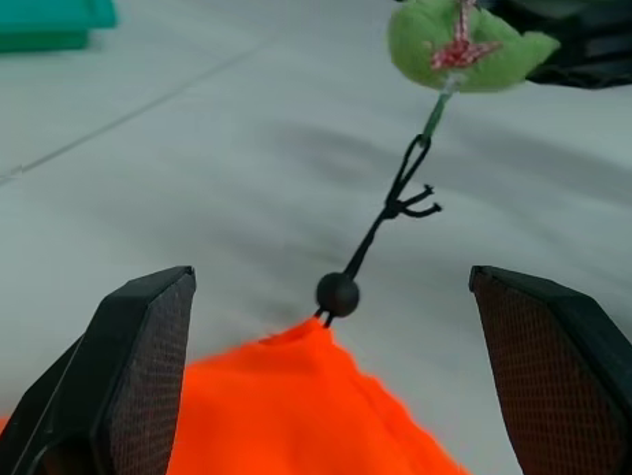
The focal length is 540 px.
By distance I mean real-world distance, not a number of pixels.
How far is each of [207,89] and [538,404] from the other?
0.33 metres

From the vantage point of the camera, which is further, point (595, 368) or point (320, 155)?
point (320, 155)

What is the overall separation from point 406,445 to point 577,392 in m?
0.11

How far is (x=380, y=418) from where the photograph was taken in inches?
6.91

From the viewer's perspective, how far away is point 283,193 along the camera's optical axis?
286 millimetres

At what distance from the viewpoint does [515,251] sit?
293 millimetres

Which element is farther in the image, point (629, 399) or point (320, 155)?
point (320, 155)

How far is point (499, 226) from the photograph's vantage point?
309mm

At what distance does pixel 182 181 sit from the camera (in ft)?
0.91

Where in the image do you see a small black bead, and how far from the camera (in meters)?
(337,294), 0.188 meters

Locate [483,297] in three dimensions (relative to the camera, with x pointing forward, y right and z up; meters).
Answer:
(0.104, 0.032, -0.012)

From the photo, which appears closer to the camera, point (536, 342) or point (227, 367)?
point (536, 342)

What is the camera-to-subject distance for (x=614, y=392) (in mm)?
64

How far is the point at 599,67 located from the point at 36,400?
29.3cm

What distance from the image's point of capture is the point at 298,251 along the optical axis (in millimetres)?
251

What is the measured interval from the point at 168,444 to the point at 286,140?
0.27 metres

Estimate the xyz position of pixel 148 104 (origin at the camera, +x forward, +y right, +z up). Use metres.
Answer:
(0.332, -0.105, 0.083)

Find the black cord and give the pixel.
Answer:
(396, 210)

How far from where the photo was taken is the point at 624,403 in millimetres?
63
